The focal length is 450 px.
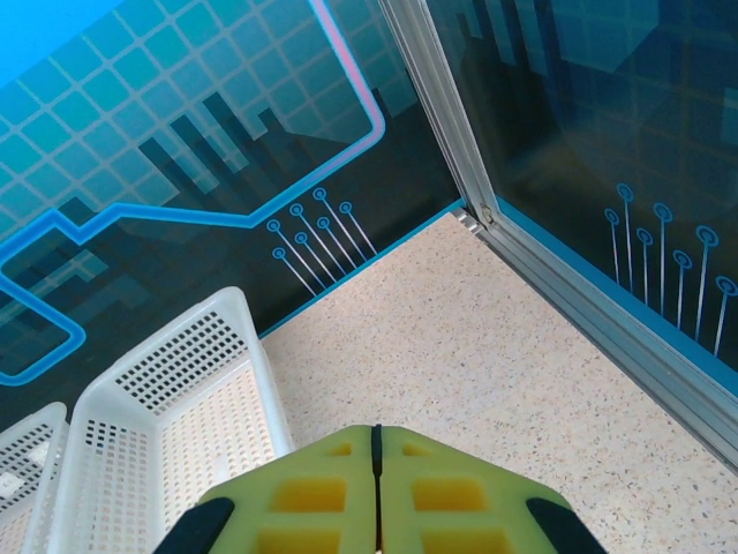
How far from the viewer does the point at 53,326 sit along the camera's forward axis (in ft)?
1.841

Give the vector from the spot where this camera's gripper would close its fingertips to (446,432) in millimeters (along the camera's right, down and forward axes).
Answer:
(73, 112, 346)

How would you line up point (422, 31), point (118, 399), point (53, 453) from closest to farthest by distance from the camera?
point (422, 31) → point (53, 453) → point (118, 399)

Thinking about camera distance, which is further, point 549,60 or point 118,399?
point 118,399

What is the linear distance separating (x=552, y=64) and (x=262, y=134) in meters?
0.319

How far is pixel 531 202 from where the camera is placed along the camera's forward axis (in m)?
0.542

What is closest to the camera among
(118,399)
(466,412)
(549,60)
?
(549,60)

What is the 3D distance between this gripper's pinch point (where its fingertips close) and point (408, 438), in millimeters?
13

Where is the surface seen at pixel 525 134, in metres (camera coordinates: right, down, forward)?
(0.155, -0.148, 0.452)

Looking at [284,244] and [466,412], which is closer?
[466,412]

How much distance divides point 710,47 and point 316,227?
0.462 m

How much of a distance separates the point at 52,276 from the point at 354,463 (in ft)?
1.935

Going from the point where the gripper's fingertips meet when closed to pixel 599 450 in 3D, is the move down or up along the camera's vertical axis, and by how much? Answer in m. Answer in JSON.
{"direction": "down", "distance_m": 0.104}

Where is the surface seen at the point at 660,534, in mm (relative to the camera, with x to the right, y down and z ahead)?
(206, 180, 317)

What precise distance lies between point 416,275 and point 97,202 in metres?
0.386

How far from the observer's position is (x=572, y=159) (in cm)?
40.2

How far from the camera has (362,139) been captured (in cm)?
56.6

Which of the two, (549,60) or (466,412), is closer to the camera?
(549,60)

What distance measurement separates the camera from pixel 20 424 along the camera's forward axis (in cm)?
60.3

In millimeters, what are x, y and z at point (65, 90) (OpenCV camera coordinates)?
(-298, -186, 435)

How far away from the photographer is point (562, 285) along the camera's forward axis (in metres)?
0.501

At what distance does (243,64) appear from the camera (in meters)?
0.475

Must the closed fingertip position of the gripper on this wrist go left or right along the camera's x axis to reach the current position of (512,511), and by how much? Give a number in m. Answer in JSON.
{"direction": "right", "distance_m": 0.017}

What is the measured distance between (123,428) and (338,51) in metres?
0.539

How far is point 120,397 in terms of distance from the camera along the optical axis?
23.43 inches

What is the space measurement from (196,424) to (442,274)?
37.8 centimetres

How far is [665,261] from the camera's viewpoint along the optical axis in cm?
36.4
